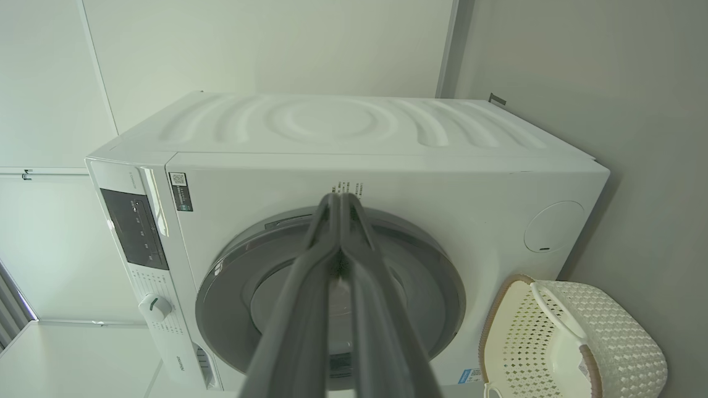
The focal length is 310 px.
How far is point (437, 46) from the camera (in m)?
0.941
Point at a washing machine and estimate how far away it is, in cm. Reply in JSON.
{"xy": [476, 188], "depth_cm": 42.9}
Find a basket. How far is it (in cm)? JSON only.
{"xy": [583, 335], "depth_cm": 36.9}
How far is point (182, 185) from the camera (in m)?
0.407
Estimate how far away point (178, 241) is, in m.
0.452
